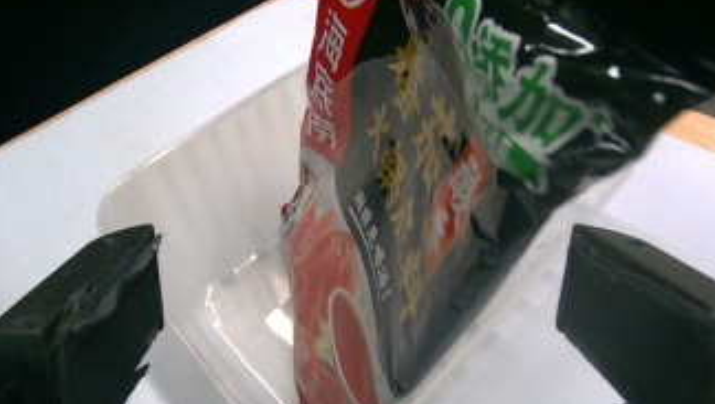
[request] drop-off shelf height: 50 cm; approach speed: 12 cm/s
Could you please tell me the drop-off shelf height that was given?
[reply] 50 cm
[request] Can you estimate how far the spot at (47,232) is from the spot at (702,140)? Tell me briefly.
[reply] ~443 mm
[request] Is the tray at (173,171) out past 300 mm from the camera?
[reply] No
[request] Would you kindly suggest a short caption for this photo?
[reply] Food packet in a clear plastic container
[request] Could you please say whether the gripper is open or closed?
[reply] The gripper is open, with its two jaws held wide apart.
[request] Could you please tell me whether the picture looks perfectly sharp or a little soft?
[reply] The picture looks a little soft, with slight blur.
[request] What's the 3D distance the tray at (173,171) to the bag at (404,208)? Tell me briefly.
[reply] Around 132 mm.
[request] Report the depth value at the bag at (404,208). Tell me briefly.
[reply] 131 mm, roughly.
